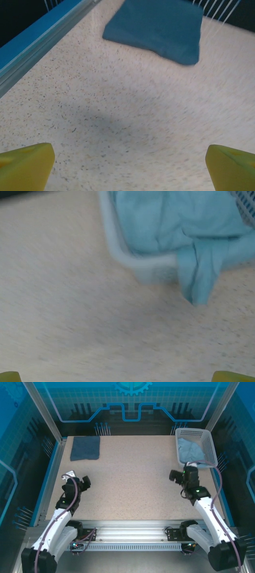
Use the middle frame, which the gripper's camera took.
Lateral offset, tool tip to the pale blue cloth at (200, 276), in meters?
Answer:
0.087 m right
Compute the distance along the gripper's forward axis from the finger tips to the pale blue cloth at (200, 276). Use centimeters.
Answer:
About 12.2 cm
